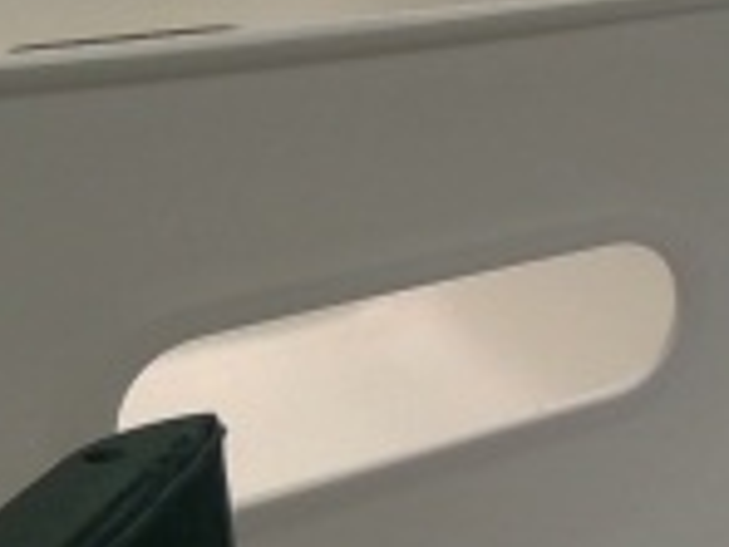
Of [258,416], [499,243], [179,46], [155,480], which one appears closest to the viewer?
[155,480]

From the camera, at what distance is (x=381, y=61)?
5.46 inches

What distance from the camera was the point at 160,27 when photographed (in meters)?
0.378

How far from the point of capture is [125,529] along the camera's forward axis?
7.8 centimetres

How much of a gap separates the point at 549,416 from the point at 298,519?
0.042 meters

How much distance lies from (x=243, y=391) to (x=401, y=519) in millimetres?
206

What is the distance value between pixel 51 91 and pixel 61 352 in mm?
31

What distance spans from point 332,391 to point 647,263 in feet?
0.429

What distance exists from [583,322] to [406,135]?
173mm

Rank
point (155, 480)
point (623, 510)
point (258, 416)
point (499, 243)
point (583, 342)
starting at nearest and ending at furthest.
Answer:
point (155, 480) → point (499, 243) → point (623, 510) → point (583, 342) → point (258, 416)

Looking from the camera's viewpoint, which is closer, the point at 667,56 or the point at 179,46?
the point at 179,46

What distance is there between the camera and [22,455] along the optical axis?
14.3 cm

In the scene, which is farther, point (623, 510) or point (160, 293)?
point (623, 510)

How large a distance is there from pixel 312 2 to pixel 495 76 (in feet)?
0.829

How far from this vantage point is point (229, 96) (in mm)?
134

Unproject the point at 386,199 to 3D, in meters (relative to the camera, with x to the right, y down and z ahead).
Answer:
(0.003, -0.009, 0.145)

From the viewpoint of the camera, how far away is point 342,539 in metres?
0.163

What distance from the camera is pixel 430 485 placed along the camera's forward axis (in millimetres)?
165

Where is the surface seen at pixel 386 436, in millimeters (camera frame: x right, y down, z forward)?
(7, 49, 324)

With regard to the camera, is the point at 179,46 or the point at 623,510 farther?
the point at 623,510

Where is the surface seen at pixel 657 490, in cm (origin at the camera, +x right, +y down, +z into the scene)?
(5.3, 3.9, 18.5)

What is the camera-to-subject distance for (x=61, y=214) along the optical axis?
134 mm

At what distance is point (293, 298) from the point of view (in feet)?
0.476
